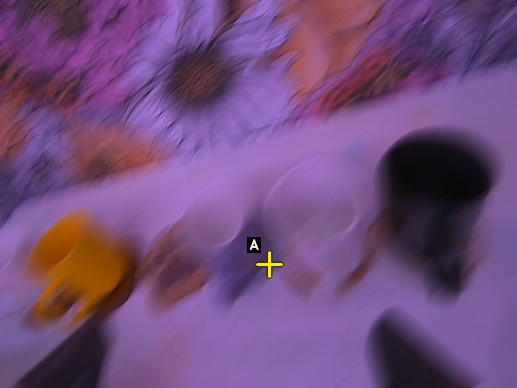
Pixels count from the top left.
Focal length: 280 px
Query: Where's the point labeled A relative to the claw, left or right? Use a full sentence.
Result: To bring the tool in line with the point labeled A, nudge it right.
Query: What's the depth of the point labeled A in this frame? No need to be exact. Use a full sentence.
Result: From the viewpoint of this photo, the point labeled A is 35 centimetres away.
